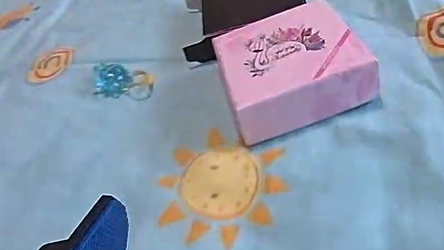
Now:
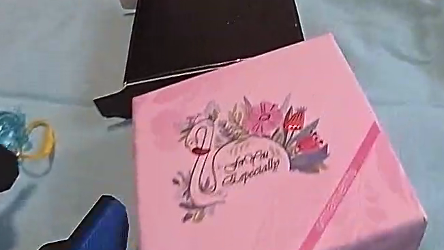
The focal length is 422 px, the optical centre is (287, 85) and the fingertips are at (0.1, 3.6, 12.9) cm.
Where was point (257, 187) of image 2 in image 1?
[290, 58]
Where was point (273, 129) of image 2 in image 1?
[295, 37]
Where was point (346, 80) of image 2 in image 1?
[331, 15]
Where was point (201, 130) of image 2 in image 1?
[257, 43]
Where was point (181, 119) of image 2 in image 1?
[244, 41]
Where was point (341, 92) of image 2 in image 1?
[329, 20]
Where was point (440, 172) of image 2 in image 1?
[393, 64]
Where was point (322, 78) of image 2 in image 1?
[318, 16]
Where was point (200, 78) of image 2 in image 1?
[252, 25]
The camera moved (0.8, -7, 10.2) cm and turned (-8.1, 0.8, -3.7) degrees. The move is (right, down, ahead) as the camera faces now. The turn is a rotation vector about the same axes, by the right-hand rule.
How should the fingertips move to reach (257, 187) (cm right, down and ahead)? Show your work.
Match in image 1: (290, 58)
Lens distortion: small
Corrected for the turn = (290, 58) rotated by (8.1, -0.8, 3.7) degrees = (288, -3)
Parallax in y = -3 - 187 = -190 px
Pixels from centre = -3 - 85 = -88 px
Depth = (focal length * move down - pixels from centre * move ahead) / parallax = (422 * (-7) - (-88) * 10.2) / (-190) = (-2954 - (-897.6)) / (-190) = -2056.4 / (-190) = 10.8 cm
Right of the camera = (x - centre x) * depth / focal length = (257 - 287) * 10.8 / 422 = -0.8 cm
Down from the camera = (y - centre y) * depth / focal length = (187 - 85) * 10.8 / 422 = 2.6 cm
Offset = (right, down, depth) - fingertips = (-0.8, 2.6, 10.8) - (0.1, 3.6, 12.9) = (-0.9, -1.0, -2.1) cm
Between the fingers? maybe
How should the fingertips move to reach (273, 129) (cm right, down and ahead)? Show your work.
Match in image 1: (295, 37)
Lens distortion: small
Corrected for the turn = (295, 37) rotated by (8.1, -0.8, 3.7) degrees = (294, -24)
Parallax in y = -24 - 129 = -153 px
Pixels from centre = -24 - 85 = -109 px
Depth = (focal length * move down - pixels from centre * move ahead) / parallax = (422 * (-7) - (-109) * 10.2) / (-153) = (-2954 - (-1111.8)) / (-153) = -1842.2 / (-153) = 12.0 cm
Right of the camera = (x - centre x) * depth / focal length = (273 - 287) * 12.0 / 422 = -0.4 cm
Down from the camera = (y - centre y) * depth / focal length = (129 - 85) * 12.0 / 422 = 1.3 cm
Offset = (right, down, depth) - fingertips = (-0.4, 1.3, 12.0) - (0.1, 3.6, 12.9) = (-0.5, -2.3, -0.9) cm
Between the fingers? no
